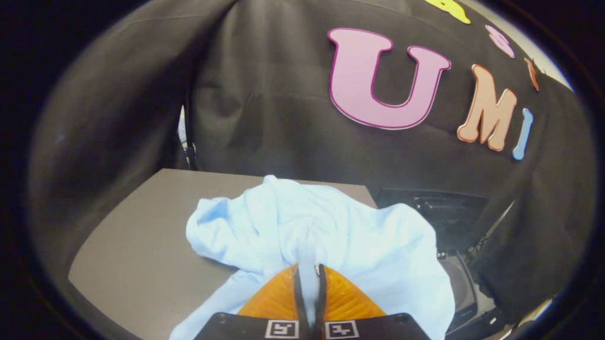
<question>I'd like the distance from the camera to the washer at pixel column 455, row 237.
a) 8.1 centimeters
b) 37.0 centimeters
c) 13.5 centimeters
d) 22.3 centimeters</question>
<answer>b</answer>
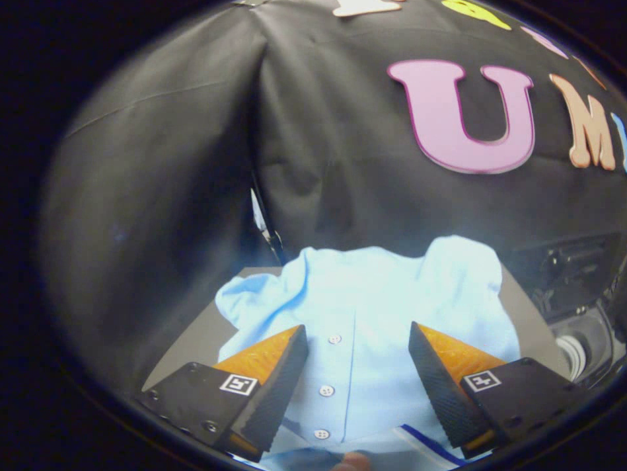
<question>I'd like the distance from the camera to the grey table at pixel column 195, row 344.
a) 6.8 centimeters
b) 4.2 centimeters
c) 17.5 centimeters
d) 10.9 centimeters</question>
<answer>c</answer>
